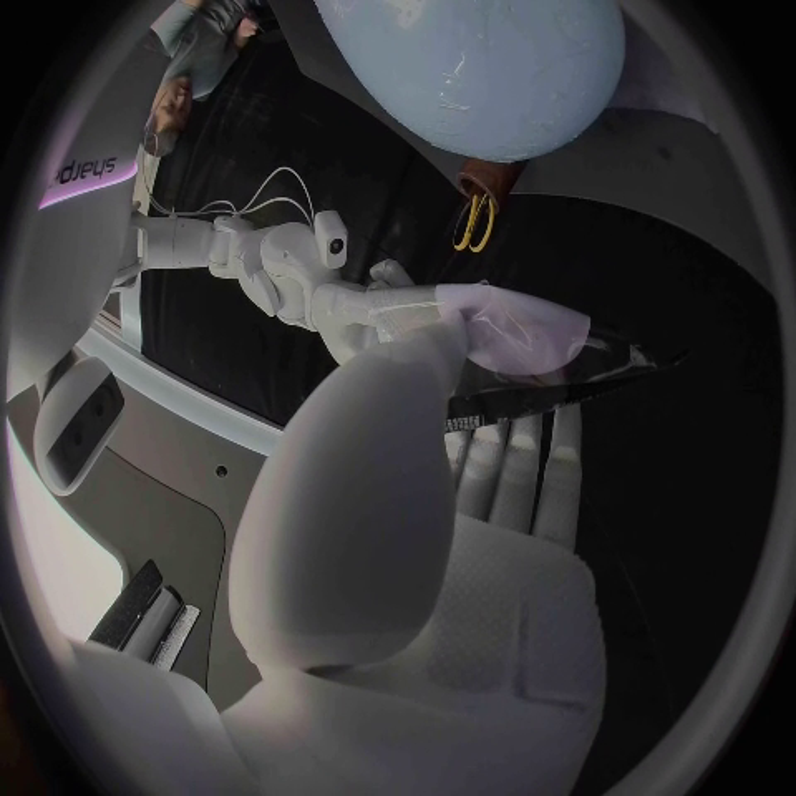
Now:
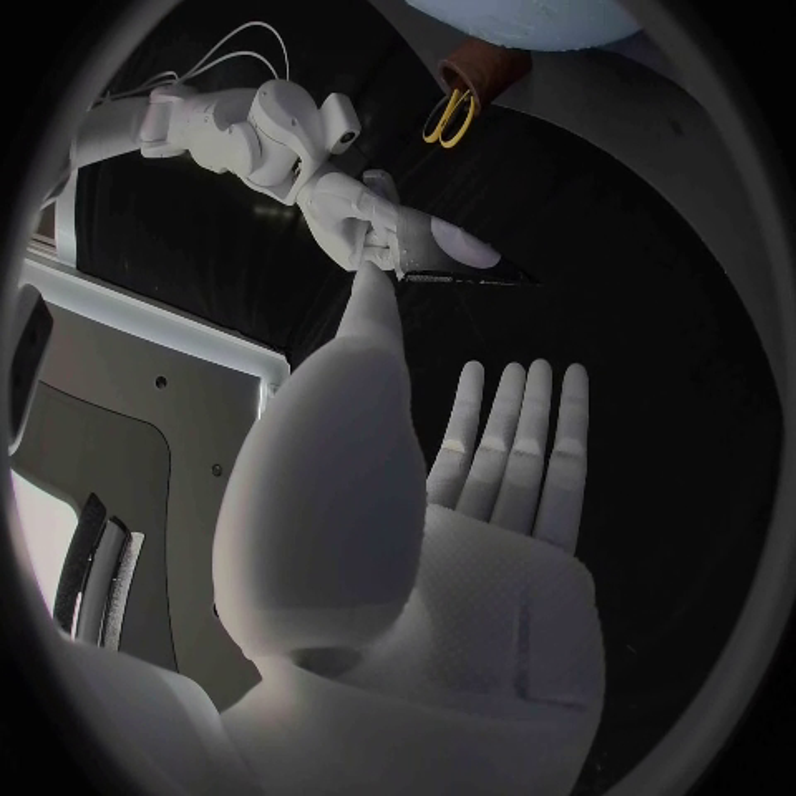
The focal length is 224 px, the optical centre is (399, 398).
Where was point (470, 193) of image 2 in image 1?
[501, 279]
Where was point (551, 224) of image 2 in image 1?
[580, 288]
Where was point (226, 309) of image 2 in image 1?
[284, 410]
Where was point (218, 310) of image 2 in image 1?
[276, 411]
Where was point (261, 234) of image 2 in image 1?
[315, 343]
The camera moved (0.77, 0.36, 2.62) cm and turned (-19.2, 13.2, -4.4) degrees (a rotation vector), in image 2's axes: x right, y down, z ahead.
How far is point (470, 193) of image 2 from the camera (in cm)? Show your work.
In image 1: (501, 279)
Lens distortion: too large to triangulate
Depth ≈ 64.7 cm
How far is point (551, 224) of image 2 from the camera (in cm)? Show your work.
In image 1: (580, 288)
Lens distortion: too large to triangulate
Depth ≈ 46.5 cm
